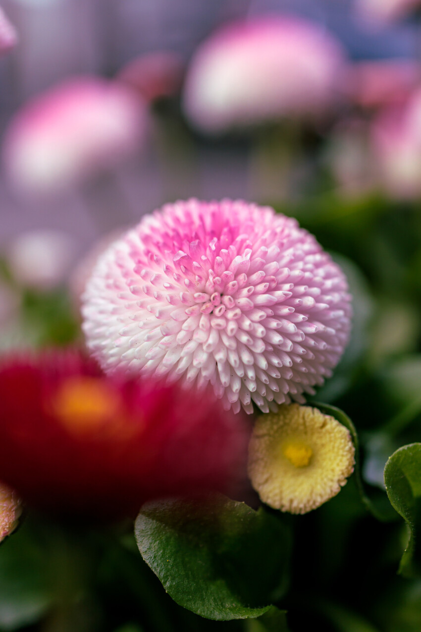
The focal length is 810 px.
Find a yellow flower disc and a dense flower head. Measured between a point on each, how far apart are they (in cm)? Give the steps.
Yellow flower disc: pixel (299, 458), depth: about 12.4 cm
Dense flower head: pixel (220, 304), depth: about 11.8 cm
Offset across the image: about 2.6 cm
Depth offset = 12.4 - 11.8 = 0.6 cm
Total distance = sqrt(offset across the image^2 + depth offset^2) = sqrt(2.6^2 + 0.6^2) = 2.7 cm
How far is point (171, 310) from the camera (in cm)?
11.8
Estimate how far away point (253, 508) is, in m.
0.127
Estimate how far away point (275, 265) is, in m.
0.118
